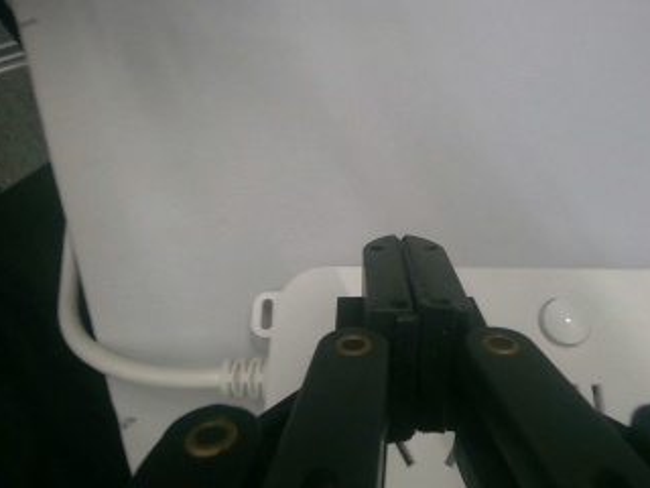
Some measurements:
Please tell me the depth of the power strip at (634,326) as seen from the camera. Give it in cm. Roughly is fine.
~13 cm
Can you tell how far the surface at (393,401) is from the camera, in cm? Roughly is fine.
~7 cm
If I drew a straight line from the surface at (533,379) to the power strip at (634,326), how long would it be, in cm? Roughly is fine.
~10 cm
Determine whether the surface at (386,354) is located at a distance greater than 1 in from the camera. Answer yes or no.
yes
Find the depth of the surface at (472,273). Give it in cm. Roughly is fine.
~14 cm
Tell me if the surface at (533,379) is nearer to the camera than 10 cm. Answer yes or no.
yes
